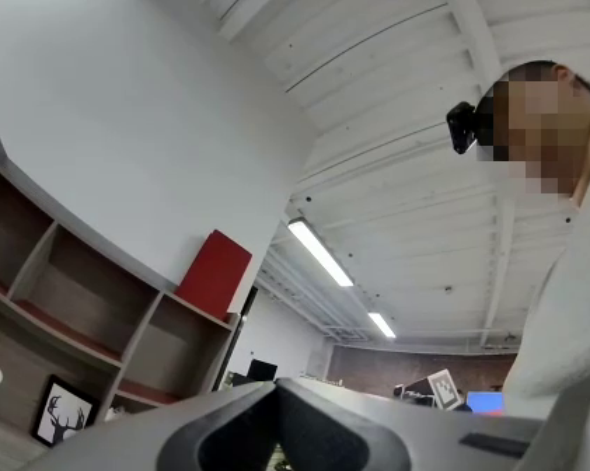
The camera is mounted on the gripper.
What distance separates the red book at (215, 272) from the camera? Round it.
about 63 cm
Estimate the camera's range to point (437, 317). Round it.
about 334 cm
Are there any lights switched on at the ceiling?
Yes, they are on
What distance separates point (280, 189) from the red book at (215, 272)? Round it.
about 66 cm
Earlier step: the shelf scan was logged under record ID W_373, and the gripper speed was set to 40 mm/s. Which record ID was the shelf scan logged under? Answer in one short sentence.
The shelf scan was logged under record ID W_373.
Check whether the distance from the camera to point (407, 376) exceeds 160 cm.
yes
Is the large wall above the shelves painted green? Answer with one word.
No
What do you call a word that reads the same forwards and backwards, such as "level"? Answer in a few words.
A palindrome
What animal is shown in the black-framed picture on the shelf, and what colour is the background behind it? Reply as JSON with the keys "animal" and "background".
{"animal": "deer", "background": "white"}
